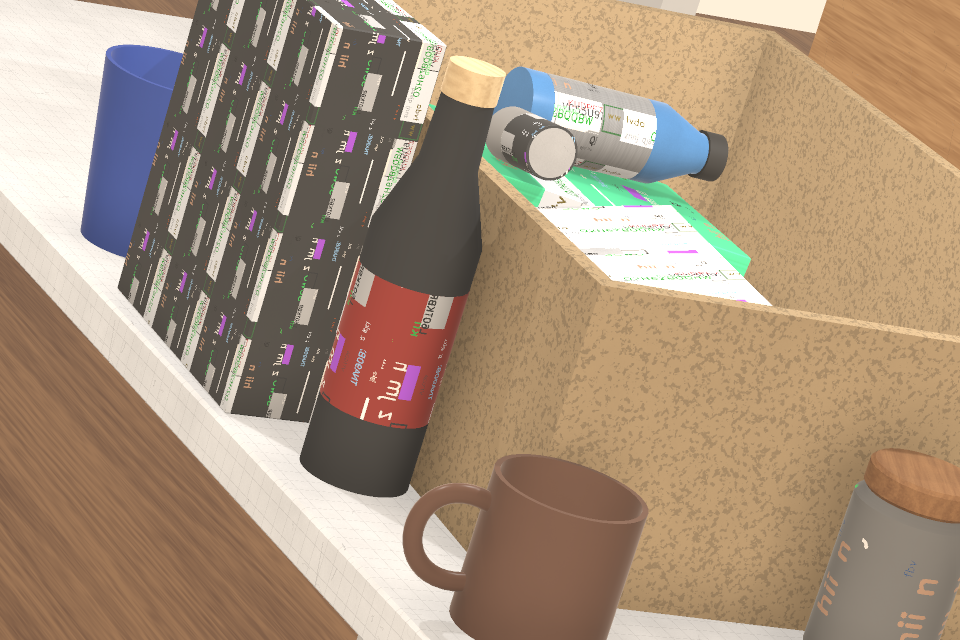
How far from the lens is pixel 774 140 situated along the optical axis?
8.462ft

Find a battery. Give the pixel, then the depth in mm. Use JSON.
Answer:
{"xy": [531, 143], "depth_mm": 2284}

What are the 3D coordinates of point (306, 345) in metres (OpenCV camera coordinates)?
(-0.093, 0.014, 2.120)

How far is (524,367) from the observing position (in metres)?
1.996

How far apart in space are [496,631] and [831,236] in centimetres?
66.1

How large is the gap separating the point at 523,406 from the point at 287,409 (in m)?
0.188

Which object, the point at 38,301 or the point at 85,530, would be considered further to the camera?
the point at 38,301

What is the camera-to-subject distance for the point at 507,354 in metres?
2.015

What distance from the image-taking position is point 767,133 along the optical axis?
258.9 cm

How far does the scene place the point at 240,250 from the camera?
212.2 centimetres

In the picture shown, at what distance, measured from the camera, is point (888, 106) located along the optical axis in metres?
4.419

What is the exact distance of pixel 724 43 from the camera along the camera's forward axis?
2597 millimetres

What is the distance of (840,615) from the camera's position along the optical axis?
78.82 inches

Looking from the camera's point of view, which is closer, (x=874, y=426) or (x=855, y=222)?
(x=874, y=426)

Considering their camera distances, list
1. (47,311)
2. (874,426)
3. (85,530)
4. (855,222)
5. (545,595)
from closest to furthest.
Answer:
1. (545,595)
2. (874,426)
3. (855,222)
4. (85,530)
5. (47,311)

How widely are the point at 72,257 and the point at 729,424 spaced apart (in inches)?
18.79

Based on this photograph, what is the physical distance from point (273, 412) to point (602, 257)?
21.1cm

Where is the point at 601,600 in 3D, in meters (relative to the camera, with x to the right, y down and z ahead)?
(0.059, 0.136, 1.910)
